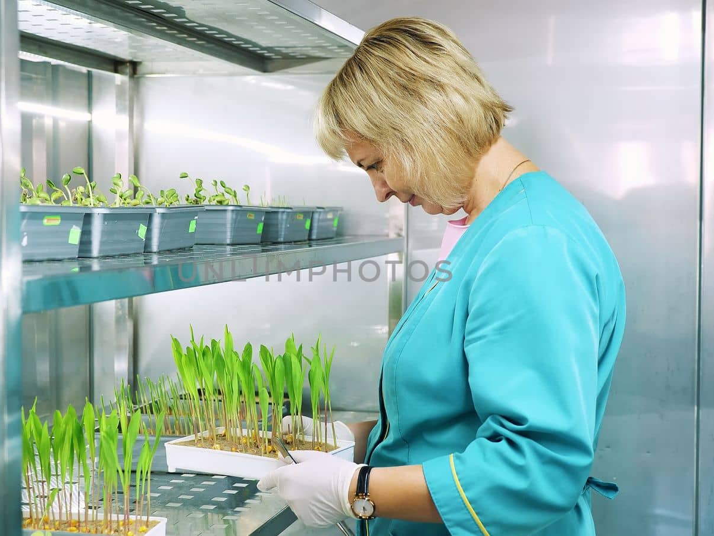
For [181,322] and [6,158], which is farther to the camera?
[181,322]

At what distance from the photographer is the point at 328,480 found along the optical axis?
1.15 m

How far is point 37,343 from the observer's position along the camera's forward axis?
189 cm

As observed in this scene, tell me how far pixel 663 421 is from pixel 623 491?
0.21 metres

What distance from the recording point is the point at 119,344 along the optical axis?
216 cm

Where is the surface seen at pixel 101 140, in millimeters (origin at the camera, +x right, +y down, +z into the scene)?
(-711, -355, 2143)

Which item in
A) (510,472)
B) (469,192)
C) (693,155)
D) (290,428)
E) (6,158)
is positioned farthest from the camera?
(693,155)

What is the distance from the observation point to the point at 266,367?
161 cm

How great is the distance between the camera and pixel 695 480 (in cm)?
208

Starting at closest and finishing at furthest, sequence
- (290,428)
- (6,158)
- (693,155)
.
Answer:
(6,158)
(290,428)
(693,155)

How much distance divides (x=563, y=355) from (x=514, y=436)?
0.12 metres

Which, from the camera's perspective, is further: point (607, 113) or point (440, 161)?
point (607, 113)

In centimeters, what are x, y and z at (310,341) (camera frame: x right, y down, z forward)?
(-13, 20, 218)

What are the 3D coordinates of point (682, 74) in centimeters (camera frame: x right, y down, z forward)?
(82, -49, 203)

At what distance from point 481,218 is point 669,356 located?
1142 millimetres

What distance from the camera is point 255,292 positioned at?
2.19 meters

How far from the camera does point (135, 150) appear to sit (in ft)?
7.18

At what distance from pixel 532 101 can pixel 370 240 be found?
23.4 inches

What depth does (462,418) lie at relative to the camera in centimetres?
117

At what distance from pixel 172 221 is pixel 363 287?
95 centimetres

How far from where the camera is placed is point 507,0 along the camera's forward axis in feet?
6.94

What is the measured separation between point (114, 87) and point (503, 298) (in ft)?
4.95

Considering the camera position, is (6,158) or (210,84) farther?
(210,84)
